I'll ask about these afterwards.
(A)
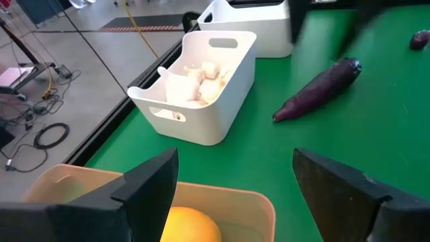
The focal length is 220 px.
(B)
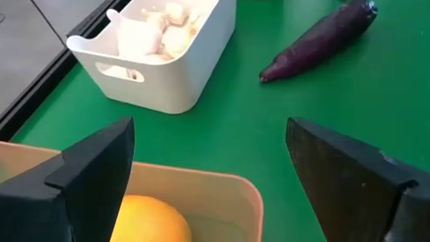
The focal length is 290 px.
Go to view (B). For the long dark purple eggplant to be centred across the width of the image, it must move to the left.
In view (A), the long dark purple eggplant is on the right.
